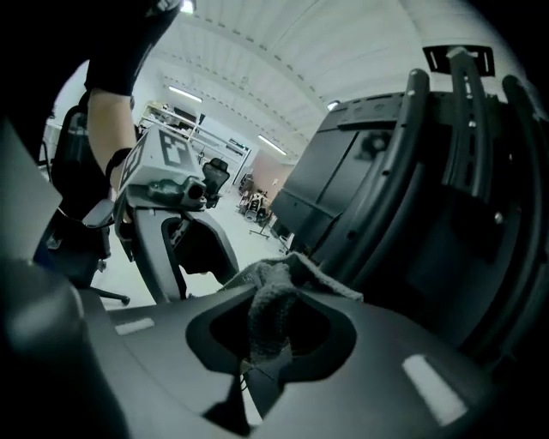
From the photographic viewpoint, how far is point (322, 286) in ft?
0.301

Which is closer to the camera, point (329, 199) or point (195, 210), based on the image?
point (195, 210)

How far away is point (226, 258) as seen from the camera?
135mm

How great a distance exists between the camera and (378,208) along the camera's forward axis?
140 millimetres

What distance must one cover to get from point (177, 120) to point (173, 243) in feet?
17.671

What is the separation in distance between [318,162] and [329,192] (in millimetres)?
168

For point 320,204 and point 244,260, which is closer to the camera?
point 320,204

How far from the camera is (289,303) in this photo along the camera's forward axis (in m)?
0.083

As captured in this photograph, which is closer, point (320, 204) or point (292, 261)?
point (292, 261)

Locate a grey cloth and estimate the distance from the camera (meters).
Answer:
(273, 295), 0.079 meters

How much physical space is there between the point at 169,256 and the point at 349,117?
0.483 meters

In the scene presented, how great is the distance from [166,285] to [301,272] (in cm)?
10.5

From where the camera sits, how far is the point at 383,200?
5.39 inches

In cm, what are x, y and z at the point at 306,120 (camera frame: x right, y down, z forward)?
(73.1, -227.0, 250.3)

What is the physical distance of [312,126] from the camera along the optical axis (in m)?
2.613

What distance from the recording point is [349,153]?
358 millimetres

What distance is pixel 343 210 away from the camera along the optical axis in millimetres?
318

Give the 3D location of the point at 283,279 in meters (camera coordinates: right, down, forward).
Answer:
(0.007, 0.045, 0.092)
